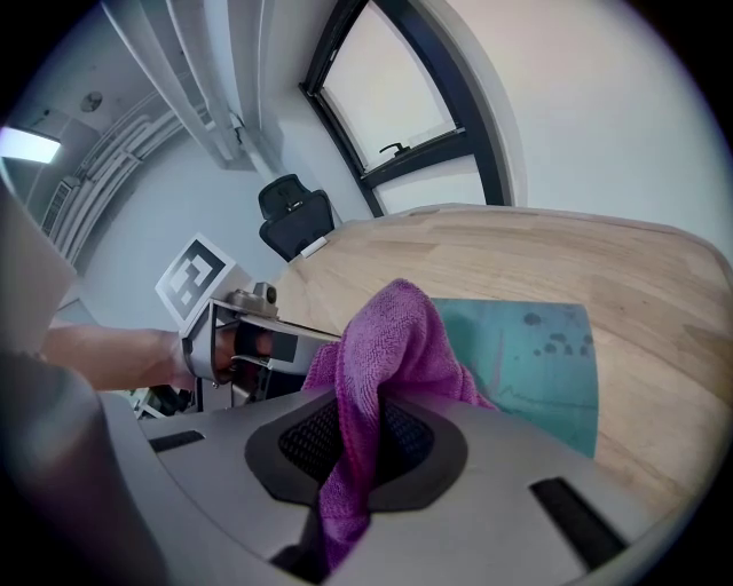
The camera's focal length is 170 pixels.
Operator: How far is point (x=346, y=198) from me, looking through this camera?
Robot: About 112.1cm
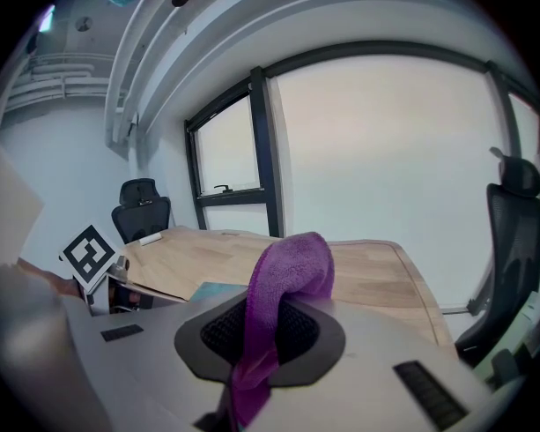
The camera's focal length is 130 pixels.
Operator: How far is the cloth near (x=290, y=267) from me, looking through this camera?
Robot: About 8.7cm
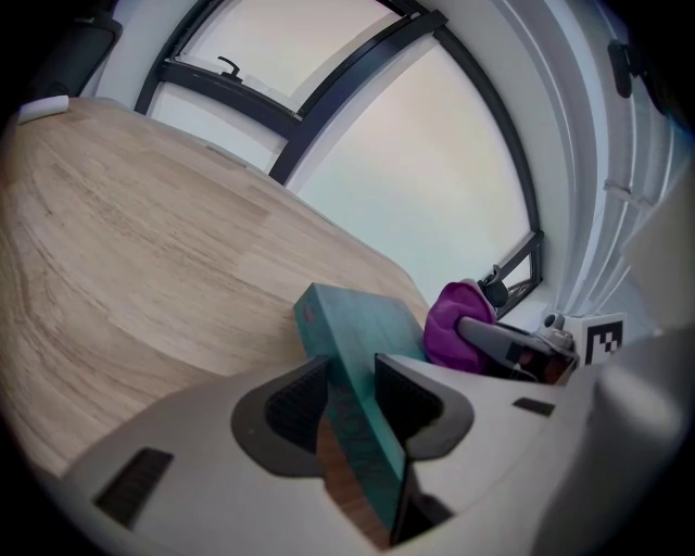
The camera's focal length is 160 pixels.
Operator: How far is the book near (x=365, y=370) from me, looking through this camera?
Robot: About 10.4cm
